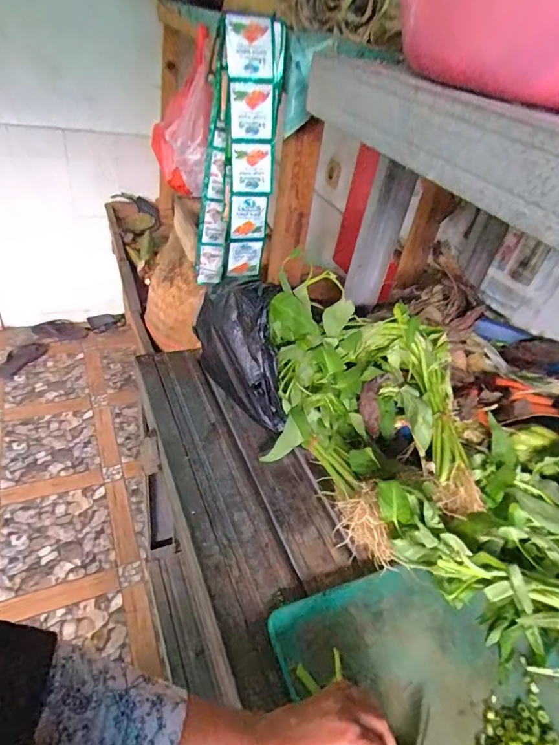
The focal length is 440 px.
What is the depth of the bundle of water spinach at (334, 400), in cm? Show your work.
Edge pixels: (336, 278), (342, 531)
Real span ≈ 33.7 cm
Apparent span = √((342 - 336)² + (531 - 278)²) = 253 px
Distance from the camera = focal length · real span / apparent span = 440 · 33.7 / 253 = 58.6 cm
